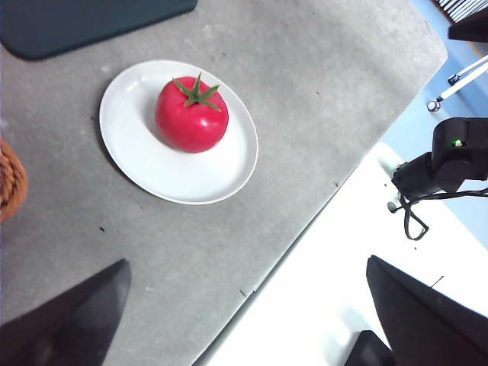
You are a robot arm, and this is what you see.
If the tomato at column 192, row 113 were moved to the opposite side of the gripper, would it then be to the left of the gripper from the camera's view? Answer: No.
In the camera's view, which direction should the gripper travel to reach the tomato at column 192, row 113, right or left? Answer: Left.
